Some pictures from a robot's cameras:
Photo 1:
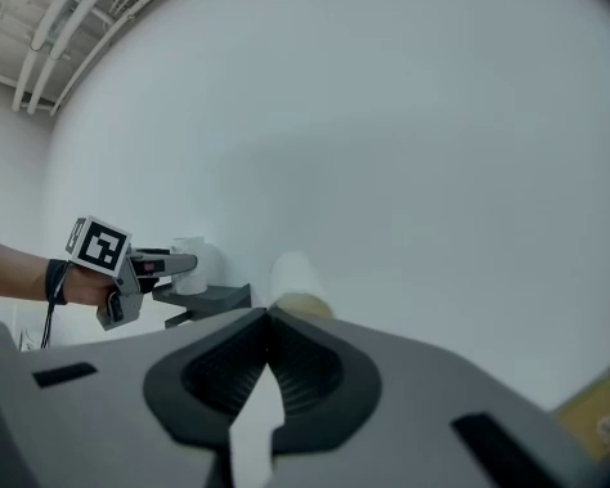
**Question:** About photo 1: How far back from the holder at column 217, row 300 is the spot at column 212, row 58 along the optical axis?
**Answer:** ~5.6 centimeters

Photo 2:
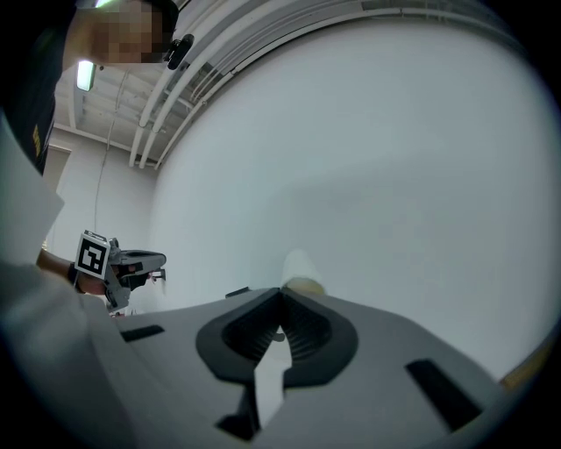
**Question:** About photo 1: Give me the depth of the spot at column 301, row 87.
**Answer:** ~30.0 centimeters

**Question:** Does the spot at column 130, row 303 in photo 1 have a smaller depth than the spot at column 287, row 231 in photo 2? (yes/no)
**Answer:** yes

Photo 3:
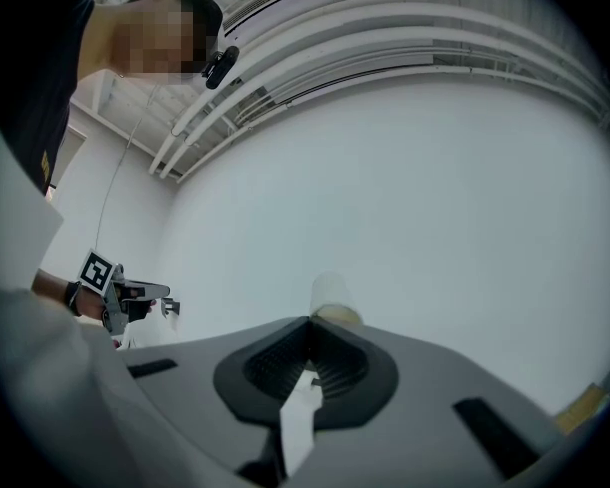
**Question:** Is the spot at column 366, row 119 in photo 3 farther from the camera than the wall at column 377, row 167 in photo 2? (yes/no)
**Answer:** yes

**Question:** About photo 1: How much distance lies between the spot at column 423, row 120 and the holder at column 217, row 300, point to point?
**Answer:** ~44.6 centimeters

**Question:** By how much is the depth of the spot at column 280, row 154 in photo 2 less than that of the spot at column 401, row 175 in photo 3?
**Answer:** 6.4 centimeters

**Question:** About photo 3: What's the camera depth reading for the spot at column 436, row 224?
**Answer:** ~35.9 centimeters

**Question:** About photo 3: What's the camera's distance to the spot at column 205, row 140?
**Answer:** ~142.8 centimeters

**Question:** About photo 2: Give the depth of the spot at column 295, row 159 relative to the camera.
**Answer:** ~35.2 centimeters

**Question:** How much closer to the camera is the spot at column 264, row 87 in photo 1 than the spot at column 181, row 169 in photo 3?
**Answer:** 134.0 centimeters

